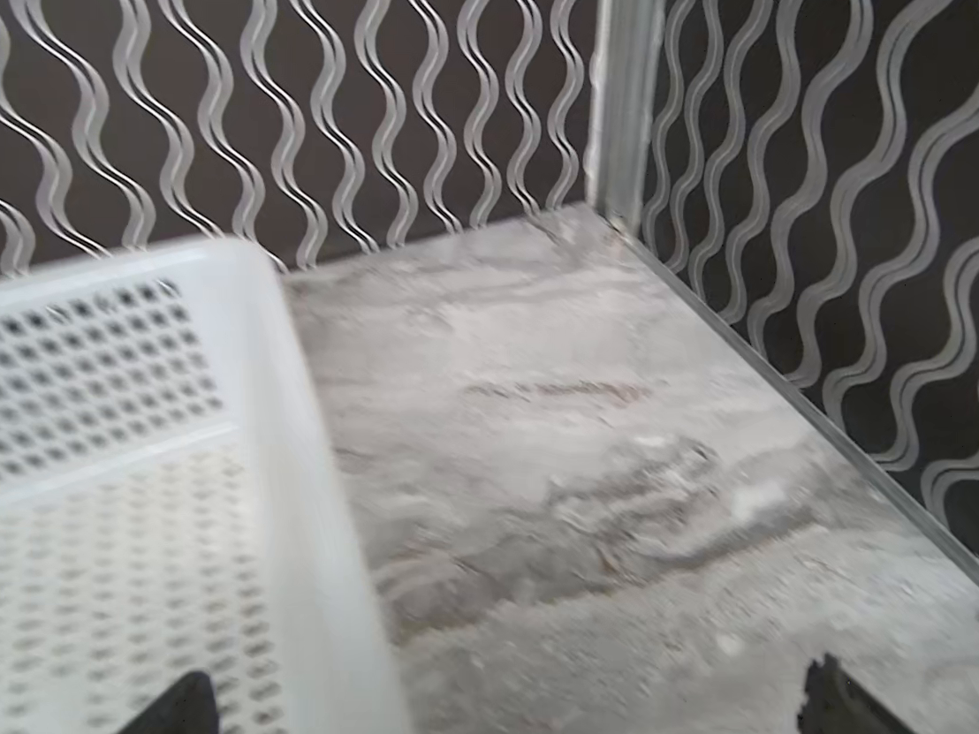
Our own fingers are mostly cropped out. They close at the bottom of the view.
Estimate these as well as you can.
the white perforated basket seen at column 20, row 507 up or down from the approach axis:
down
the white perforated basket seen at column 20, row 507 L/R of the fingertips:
left
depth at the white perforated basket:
32.0 centimeters
